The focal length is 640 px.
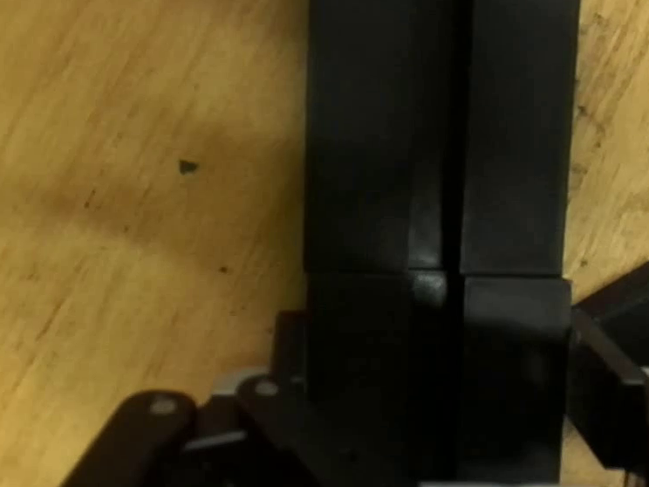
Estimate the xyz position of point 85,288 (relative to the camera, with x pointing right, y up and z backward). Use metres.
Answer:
(-0.062, -0.012, -0.164)

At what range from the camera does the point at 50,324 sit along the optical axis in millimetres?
164

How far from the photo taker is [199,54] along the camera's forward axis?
162 millimetres

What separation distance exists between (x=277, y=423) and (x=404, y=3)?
0.300 feet

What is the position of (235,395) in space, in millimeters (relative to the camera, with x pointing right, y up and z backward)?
(-17, -29, -119)

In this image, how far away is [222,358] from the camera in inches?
6.62

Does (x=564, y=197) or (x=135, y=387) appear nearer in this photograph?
(x=564, y=197)

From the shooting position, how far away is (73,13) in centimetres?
15.9

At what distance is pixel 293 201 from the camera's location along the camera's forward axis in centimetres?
16.6

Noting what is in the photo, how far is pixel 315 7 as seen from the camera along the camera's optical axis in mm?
140

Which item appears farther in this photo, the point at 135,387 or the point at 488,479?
the point at 135,387

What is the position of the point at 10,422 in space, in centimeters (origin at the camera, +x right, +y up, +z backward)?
(-8.2, -4.7, -16.5)

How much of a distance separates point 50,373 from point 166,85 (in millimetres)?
80

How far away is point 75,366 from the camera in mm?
166

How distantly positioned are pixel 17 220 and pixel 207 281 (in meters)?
0.050

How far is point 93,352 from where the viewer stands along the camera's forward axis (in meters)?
0.166

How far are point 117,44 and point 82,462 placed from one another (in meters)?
0.106

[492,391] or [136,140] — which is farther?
[136,140]

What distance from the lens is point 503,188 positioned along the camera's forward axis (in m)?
0.142

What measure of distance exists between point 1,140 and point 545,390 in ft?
0.473

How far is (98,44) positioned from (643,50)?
0.140m
